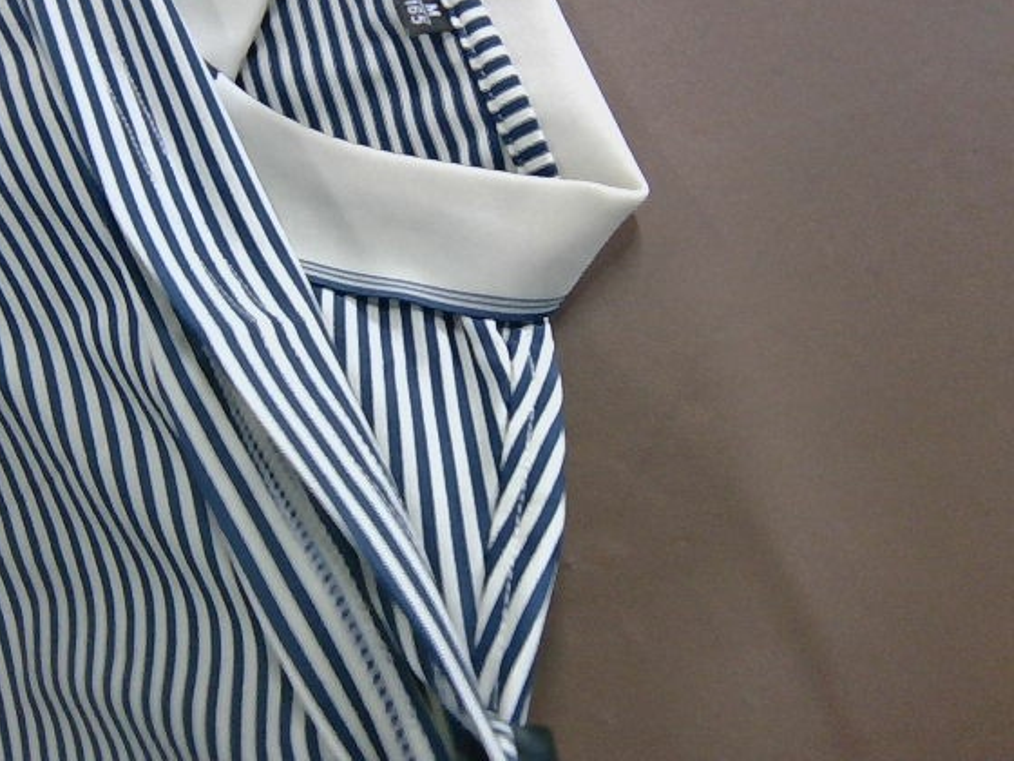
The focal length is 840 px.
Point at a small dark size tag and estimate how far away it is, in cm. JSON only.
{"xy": [420, 13], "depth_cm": 23.8}
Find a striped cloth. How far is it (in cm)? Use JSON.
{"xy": [200, 502], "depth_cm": 22.1}
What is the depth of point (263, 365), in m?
0.21
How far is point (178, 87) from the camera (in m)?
0.24
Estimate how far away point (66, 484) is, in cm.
23.4
